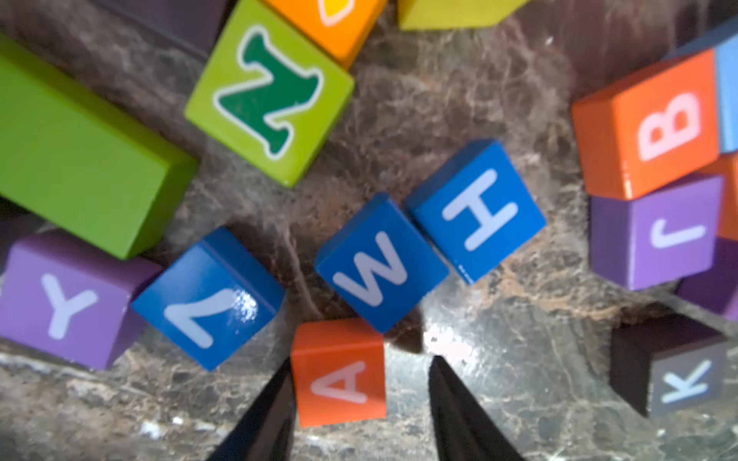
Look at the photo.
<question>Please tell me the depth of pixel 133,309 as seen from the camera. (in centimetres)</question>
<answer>7.3cm.</answer>
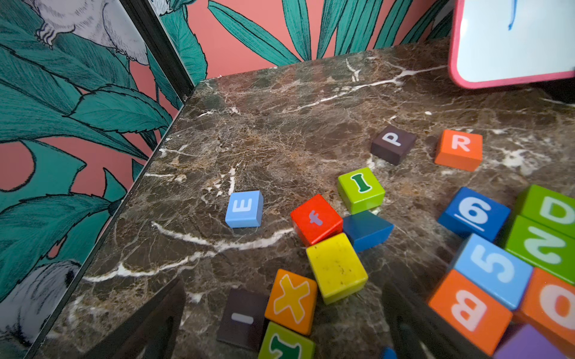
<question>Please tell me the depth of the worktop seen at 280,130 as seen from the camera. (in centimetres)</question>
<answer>26.6cm.</answer>
